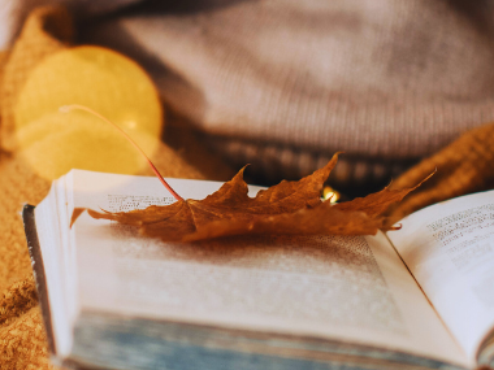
Find the distance between the dried maple leaf and the camera.
(1) 57.4 centimeters (2) 152.9 centimeters (3) 35.1 centimeters (4) 93.7 centimeters
3
